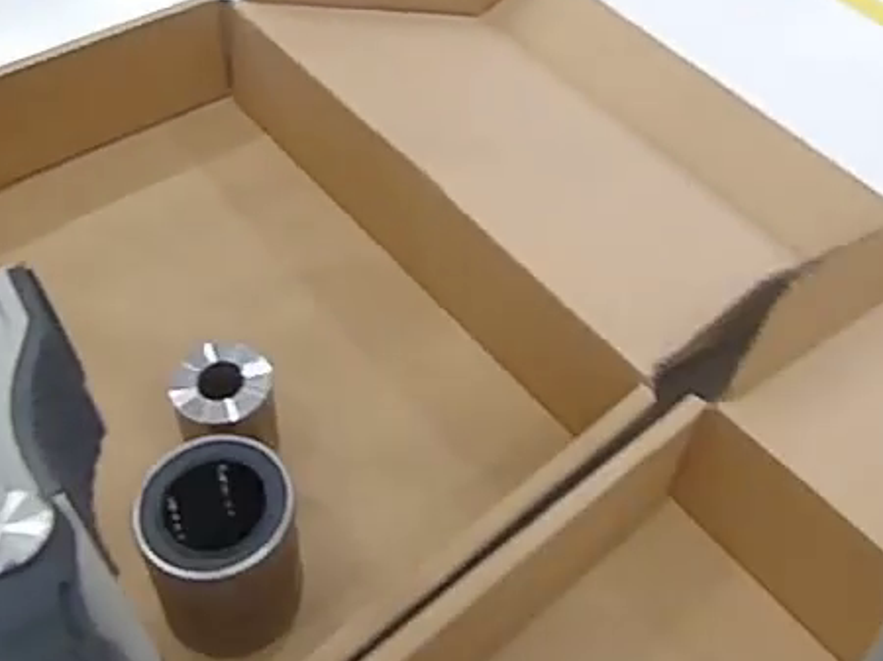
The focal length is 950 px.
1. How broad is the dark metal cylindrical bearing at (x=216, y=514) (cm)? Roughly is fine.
roughly 5 centimeters
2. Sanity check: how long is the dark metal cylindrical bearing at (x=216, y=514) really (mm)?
Best guess, 78 millimeters.
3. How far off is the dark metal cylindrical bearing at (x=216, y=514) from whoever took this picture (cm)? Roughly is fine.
Close to 33 centimeters.
